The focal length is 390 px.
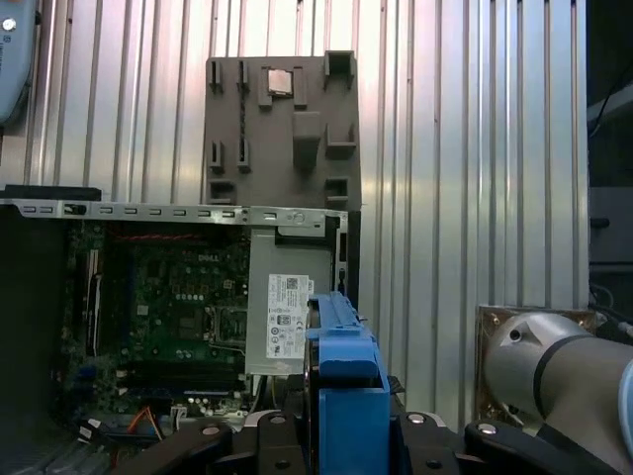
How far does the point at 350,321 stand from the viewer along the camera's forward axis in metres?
0.163

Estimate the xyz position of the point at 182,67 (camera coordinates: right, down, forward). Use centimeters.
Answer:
(-18.4, -24.4, 54.2)

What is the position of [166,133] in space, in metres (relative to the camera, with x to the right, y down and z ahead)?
(-0.203, -0.151, 0.534)

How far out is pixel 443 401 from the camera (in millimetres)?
524

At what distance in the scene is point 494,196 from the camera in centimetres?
54.6

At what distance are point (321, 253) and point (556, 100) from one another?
1.453ft

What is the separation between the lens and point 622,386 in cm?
32.8

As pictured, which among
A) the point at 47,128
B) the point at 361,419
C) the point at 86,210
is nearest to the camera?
the point at 361,419

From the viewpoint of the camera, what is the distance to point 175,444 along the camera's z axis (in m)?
0.102

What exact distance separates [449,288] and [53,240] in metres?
0.507

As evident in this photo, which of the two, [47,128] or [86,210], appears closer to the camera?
[86,210]

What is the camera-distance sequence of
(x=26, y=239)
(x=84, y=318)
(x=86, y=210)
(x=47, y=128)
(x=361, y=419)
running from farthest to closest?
(x=47, y=128) → (x=84, y=318) → (x=26, y=239) → (x=86, y=210) → (x=361, y=419)

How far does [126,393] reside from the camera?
48.0cm

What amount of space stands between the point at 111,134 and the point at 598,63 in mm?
1714

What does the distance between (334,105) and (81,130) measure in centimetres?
34.8

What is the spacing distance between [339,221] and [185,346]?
0.909 feet

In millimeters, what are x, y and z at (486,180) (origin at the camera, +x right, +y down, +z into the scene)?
(239, -88, 545)

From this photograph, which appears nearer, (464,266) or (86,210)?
(86,210)

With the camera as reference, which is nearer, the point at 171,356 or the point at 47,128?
the point at 171,356

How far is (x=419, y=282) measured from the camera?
0.533 metres

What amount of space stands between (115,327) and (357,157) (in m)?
0.371

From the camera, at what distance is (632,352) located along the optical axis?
0.361 m

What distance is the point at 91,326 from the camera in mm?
428
